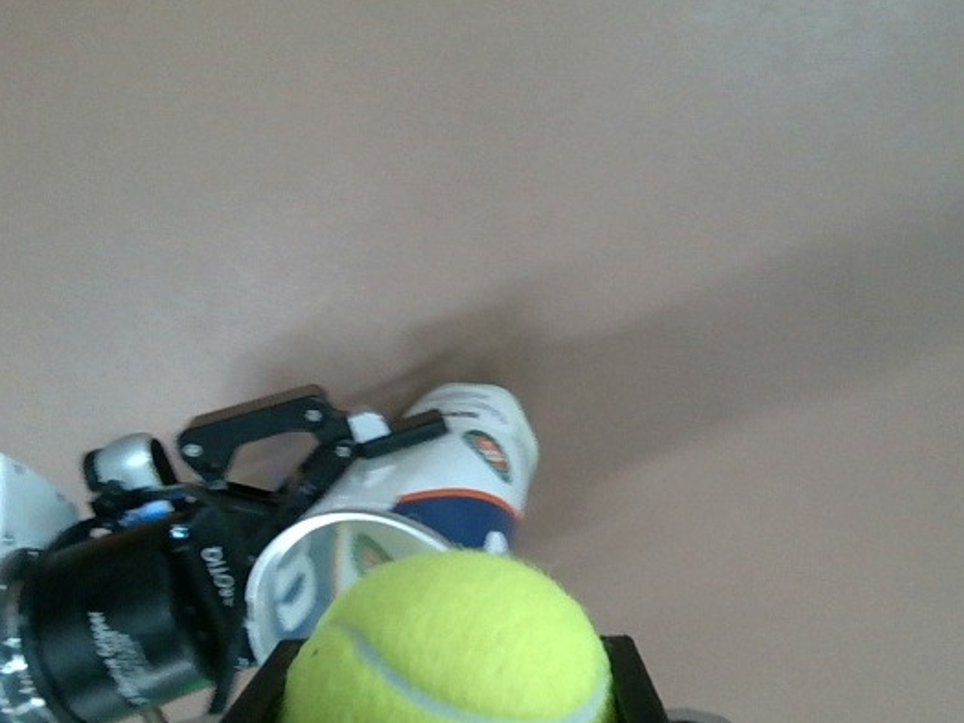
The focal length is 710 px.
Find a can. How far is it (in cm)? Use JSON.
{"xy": [444, 493], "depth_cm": 24.2}
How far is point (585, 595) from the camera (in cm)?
43.9
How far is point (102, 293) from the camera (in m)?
0.42
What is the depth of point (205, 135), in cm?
38.5
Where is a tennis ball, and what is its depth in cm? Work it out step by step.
Location: (447, 707)
Opposite edges: (284, 697), (611, 697)
Size in the image = 611 - 284 = 327 px
Physical size ≈ 5.9 cm
Distance from the camera = focal length * physical size / size in the image = 710 * 5.9 / 327 = 12.8 cm
